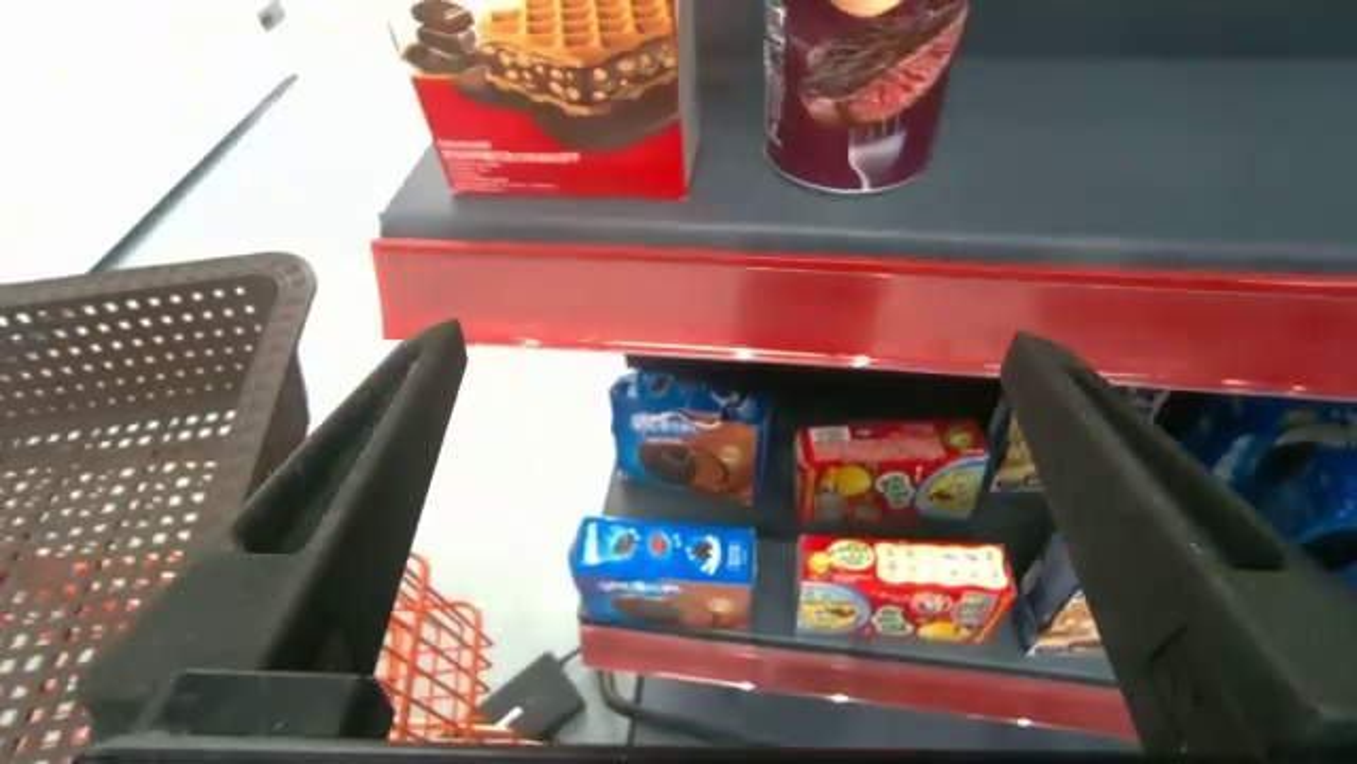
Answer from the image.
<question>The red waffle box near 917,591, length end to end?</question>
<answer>It measures roughly 5.6 in.</answer>
